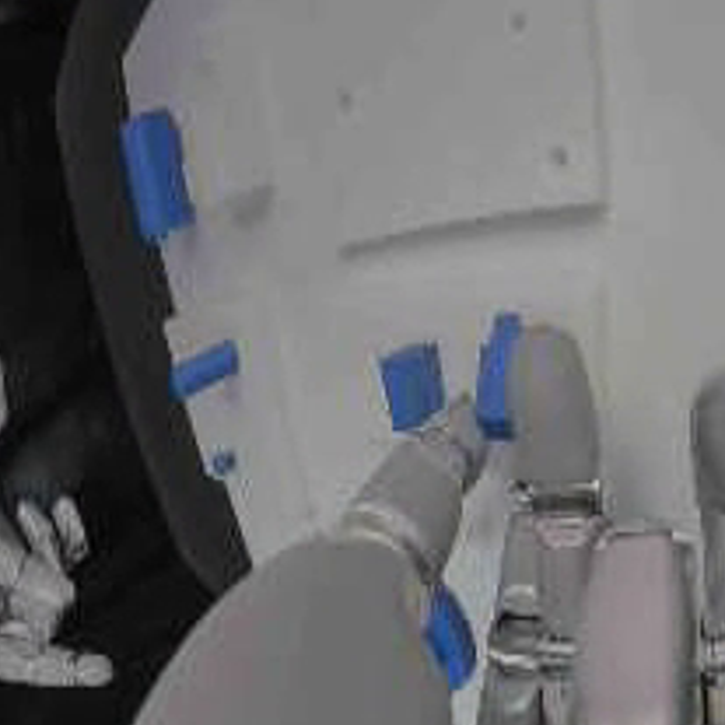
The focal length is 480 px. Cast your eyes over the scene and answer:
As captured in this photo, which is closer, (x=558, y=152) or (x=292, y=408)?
(x=558, y=152)

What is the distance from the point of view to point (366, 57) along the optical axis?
0.517 feet

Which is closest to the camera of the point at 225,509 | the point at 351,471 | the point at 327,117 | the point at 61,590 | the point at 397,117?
the point at 397,117

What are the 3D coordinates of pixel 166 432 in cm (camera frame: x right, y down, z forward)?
(-21.6, 5.1, 50.8)

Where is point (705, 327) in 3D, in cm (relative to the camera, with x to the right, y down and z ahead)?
(8.3, -1.3, 10.0)

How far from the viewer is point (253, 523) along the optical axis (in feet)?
1.135

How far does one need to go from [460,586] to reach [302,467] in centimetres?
10.7

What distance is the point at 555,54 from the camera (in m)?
0.109

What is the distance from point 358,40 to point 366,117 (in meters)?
0.023

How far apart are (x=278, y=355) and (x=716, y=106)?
20.7cm

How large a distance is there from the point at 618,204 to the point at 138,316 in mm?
464

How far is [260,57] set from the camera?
20.9 cm

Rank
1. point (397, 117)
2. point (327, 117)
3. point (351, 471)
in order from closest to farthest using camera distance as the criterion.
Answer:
point (397, 117)
point (327, 117)
point (351, 471)

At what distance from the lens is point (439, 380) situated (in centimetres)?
16.1

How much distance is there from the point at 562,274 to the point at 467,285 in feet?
0.105

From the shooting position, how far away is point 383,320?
0.602ft

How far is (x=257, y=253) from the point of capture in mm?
248

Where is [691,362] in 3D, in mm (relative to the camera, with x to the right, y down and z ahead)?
(82, -5, 104)

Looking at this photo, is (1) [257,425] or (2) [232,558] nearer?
(1) [257,425]

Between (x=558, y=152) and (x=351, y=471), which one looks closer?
(x=558, y=152)

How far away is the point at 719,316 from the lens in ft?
0.318

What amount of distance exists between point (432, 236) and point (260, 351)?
0.124 m

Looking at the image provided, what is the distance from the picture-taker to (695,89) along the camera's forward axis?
0.091m
